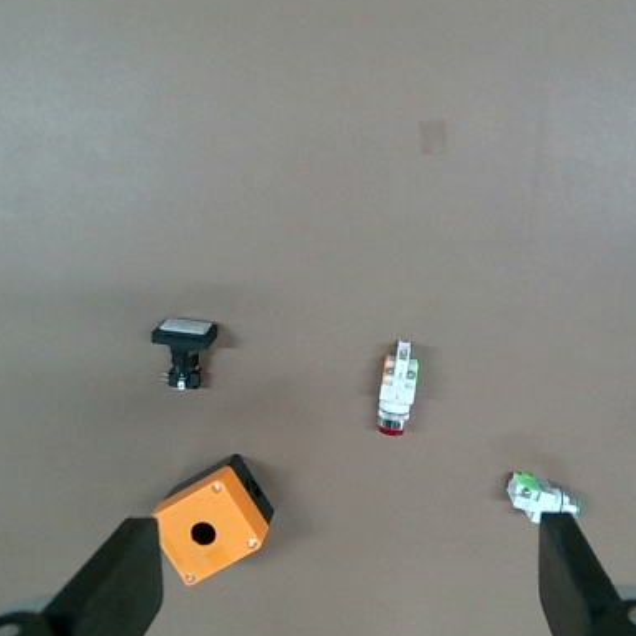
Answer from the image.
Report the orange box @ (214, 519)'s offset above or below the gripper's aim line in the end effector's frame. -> 16.8 centimeters down.
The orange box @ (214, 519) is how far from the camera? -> Around 54.3 centimeters.
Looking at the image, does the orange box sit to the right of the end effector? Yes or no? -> no
